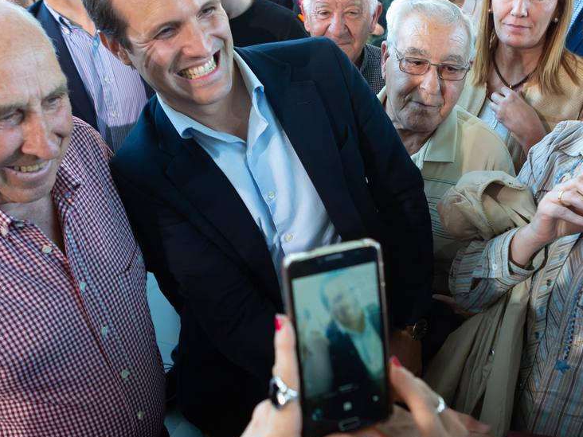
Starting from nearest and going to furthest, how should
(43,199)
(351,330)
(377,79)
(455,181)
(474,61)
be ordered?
(351,330)
(43,199)
(455,181)
(474,61)
(377,79)

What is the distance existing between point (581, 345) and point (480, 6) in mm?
1872

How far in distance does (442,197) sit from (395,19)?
0.75 meters

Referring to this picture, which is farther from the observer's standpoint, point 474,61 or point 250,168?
point 474,61

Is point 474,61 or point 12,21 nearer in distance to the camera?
point 12,21

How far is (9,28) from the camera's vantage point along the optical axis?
1330 mm

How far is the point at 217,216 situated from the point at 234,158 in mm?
210

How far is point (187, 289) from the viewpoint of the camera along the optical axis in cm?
167

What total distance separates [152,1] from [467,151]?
1.21 m

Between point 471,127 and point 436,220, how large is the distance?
15.4 inches

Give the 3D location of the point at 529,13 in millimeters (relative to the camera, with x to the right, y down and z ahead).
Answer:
(1054, -907, 2593)

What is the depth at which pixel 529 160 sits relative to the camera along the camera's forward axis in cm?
192

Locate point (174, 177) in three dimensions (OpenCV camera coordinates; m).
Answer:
(-0.32, -0.11, 1.63)

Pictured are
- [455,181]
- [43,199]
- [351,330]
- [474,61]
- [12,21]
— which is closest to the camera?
[351,330]

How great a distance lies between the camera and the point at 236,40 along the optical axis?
3.72 metres

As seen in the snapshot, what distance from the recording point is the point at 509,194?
1.77m

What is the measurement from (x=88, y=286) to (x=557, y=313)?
4.10 ft

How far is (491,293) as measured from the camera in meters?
1.73

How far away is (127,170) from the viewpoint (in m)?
1.70

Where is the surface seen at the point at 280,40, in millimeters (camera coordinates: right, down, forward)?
(-65, -1125, 3731)

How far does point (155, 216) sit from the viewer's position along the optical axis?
168 cm

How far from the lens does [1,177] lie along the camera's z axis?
1413mm

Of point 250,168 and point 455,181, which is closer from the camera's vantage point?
point 250,168
